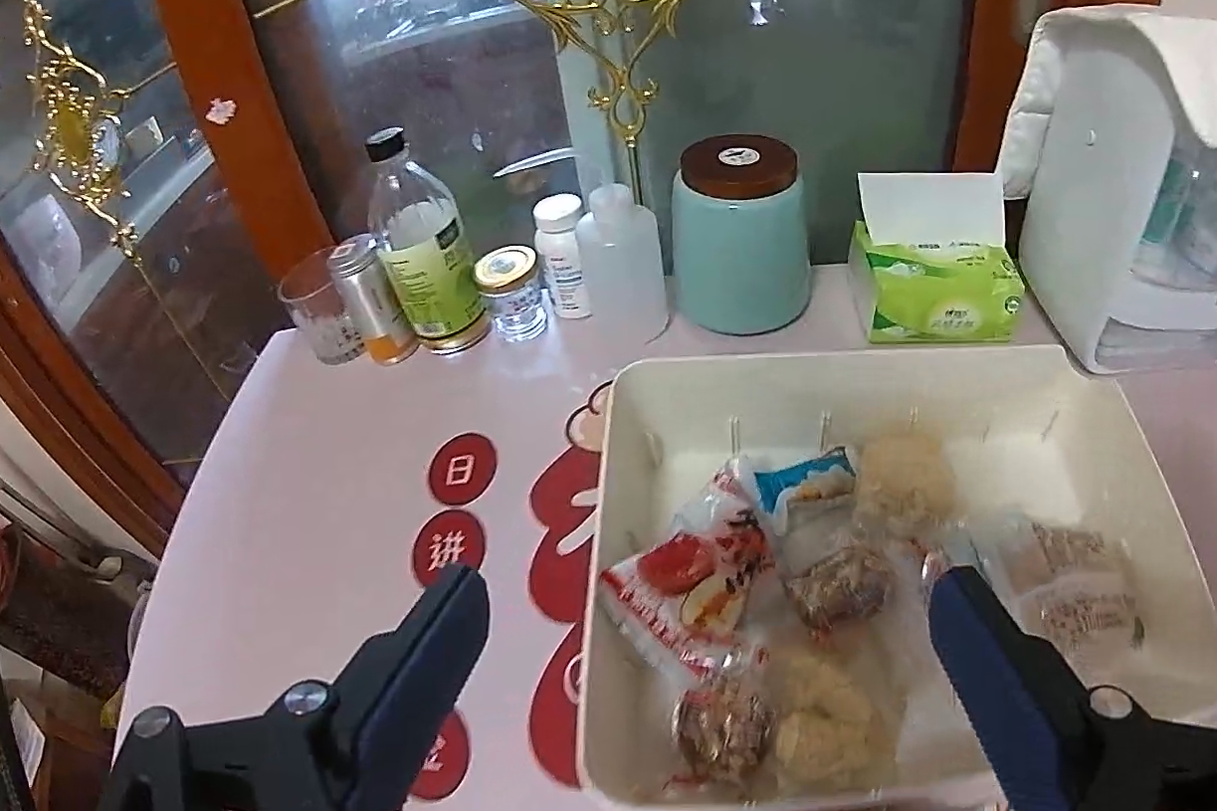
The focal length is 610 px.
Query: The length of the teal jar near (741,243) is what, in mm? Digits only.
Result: 161
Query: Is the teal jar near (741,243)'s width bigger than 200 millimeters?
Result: No
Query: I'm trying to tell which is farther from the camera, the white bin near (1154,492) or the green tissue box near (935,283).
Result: green tissue box
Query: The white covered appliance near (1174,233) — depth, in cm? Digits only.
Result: 34.7
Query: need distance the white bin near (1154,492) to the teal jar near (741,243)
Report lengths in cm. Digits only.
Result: 31.9
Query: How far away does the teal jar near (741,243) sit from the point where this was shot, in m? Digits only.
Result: 0.424
